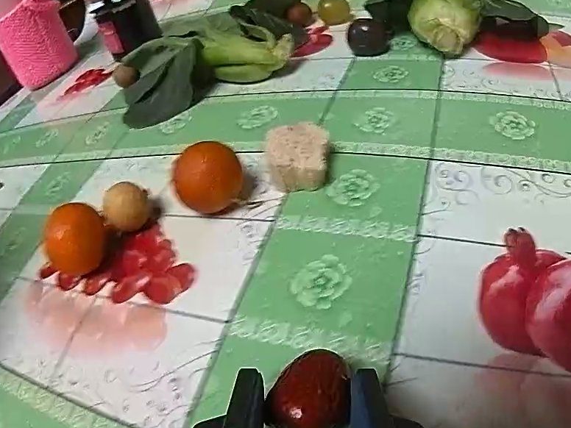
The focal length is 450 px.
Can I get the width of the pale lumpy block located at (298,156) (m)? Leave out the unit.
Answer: 0.027
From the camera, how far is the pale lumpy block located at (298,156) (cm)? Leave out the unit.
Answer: 18.4
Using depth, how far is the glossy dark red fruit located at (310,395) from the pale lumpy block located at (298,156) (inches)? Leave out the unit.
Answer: 4.2
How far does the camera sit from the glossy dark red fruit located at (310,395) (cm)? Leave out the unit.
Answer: 11.4
